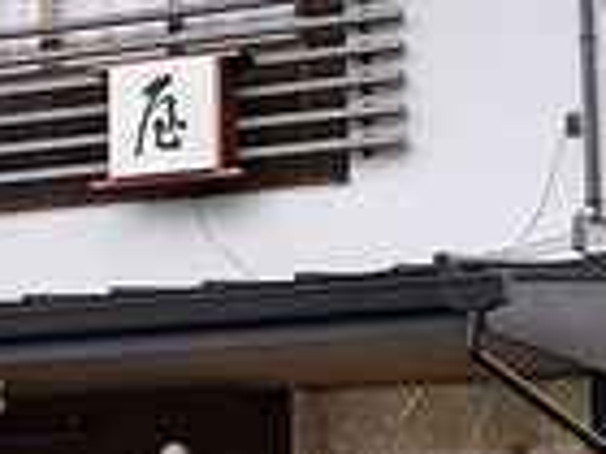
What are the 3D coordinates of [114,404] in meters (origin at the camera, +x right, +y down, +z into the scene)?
(-0.75, 0.71, 11.60)

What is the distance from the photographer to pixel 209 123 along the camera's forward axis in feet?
36.1

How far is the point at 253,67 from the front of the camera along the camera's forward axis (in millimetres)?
11196

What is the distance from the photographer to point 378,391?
37.1ft

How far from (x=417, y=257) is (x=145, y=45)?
4.82ft

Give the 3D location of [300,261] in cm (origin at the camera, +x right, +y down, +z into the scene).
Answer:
(-1, 13, 1104)

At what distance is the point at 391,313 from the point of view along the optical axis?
31.7ft

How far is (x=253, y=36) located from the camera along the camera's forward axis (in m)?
11.3

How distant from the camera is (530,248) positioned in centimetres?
1076

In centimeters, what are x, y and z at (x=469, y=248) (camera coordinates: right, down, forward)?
(60, 8, 1085)

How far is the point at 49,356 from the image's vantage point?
10299 millimetres

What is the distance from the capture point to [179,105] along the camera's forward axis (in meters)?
11.1

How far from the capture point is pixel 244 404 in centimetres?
1137
